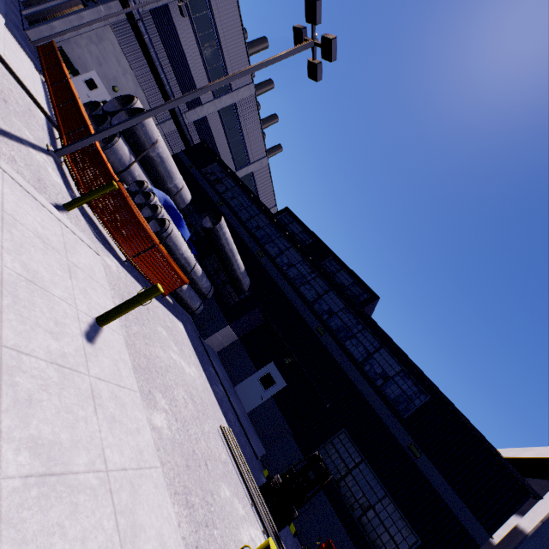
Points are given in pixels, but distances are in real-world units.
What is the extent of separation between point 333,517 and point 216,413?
585 cm

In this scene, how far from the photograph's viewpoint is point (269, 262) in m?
16.6

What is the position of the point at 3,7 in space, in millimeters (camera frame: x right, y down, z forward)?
(-14148, -13925, 14305)

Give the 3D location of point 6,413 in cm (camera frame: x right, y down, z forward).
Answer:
(-235, 121, 241)

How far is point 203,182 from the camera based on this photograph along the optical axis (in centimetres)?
2198

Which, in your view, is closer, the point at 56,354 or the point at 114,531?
the point at 114,531

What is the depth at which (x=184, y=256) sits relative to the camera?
12602 millimetres

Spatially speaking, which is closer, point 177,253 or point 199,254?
point 177,253

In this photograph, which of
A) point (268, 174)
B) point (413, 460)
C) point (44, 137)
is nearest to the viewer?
point (44, 137)

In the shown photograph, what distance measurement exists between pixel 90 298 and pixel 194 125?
26.8 meters

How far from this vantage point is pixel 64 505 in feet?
7.95

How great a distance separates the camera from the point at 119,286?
24.1 ft

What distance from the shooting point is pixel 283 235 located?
17703 millimetres

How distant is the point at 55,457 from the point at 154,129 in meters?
15.8

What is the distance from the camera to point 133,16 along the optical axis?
18672mm

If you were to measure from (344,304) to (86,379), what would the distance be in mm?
12536

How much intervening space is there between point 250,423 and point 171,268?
863 centimetres

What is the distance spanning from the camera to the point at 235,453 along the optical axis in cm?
819

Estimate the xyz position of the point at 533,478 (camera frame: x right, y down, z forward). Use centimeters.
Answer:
(1224, 961, 1295)

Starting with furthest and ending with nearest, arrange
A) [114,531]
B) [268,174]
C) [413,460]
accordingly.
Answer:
1. [268,174]
2. [413,460]
3. [114,531]

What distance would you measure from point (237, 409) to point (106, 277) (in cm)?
849

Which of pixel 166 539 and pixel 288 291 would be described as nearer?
pixel 166 539

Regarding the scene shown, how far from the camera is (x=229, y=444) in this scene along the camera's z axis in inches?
319
